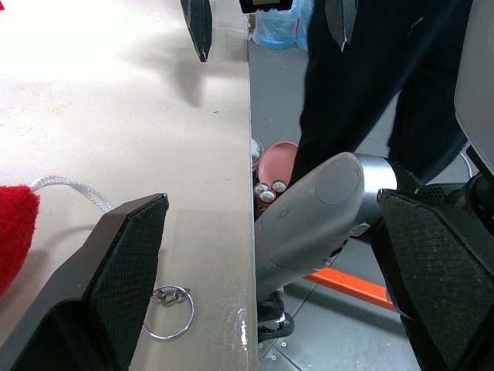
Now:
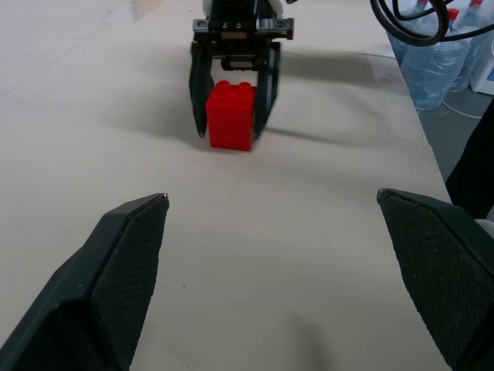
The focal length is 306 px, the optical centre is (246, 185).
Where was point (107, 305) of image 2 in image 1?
on the gripper
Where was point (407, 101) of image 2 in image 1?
[243, 25]
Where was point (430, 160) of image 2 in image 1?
[243, 75]
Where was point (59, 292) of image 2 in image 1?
on the gripper
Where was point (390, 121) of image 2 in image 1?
[215, 43]
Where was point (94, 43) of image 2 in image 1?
out of view
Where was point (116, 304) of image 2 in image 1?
on the gripper
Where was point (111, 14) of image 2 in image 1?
out of view
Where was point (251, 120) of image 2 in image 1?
moved
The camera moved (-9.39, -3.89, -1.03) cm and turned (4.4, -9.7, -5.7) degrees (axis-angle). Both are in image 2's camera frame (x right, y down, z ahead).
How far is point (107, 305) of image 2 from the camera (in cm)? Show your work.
Match in image 1: it moves with the camera, so can't triangulate
Depth ≈ 6.1 cm
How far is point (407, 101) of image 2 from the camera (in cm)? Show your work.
Match in image 1: (243, 25)
Lens distortion: small
With the camera's turn undone = (243, 25) rotated by (-4.4, 9.7, 5.7) degrees = (309, 54)
Shift in x = 309 - 407 = -98 px
Pixels from centre = 309 - 246 = 63 px
Depth = (focal length * move right - pixels from centre * move ahead) / shift = (306 * (-9.39) - 63 * (-1.03)) / (-98) = (-2873.34 - (-64.89)) / (-98) = -2808.45 / (-98) = 28.7 cm
